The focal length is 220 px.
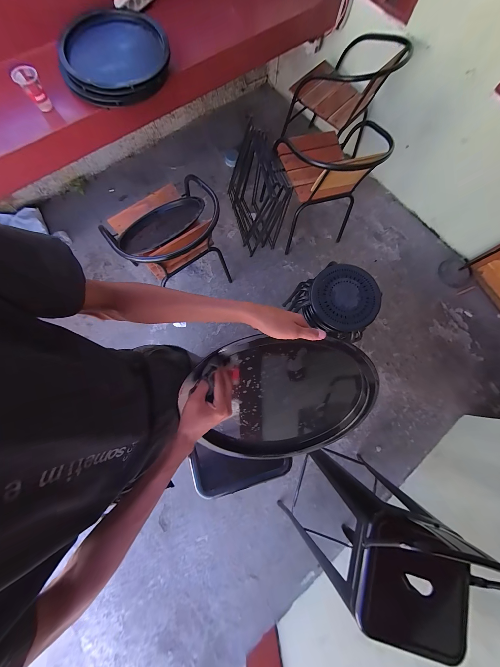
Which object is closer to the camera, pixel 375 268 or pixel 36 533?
pixel 36 533

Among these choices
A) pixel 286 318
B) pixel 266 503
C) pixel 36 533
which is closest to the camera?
pixel 36 533

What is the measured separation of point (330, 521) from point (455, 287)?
1847 mm

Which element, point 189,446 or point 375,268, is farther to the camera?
point 375,268

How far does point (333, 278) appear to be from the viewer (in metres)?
0.929

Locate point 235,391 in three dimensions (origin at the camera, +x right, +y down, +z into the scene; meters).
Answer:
(-0.033, 0.132, 0.504)

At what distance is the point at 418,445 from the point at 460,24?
7.547 feet

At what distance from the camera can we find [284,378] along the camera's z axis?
492 mm

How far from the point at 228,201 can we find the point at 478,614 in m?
2.439

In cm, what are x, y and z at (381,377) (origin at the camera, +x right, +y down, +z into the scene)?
(89.1, 29.9, 149.4)

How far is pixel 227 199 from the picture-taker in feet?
5.799

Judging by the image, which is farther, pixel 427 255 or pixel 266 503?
pixel 427 255

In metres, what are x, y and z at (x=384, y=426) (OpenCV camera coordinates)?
(0.868, 0.597, 1.424)

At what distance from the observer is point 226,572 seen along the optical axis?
1.219 metres

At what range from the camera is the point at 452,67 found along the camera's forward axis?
1.211 m

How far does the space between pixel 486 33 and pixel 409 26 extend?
39.6cm

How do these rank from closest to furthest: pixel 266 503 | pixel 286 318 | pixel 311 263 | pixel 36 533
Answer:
pixel 36 533 < pixel 286 318 < pixel 266 503 < pixel 311 263

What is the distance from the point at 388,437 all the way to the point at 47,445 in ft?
5.583

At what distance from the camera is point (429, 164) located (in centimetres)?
155.6

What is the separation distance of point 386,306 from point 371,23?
5.641ft

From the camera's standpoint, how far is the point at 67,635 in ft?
4.168

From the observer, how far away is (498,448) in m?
1.148

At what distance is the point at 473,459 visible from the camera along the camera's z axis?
3.928ft
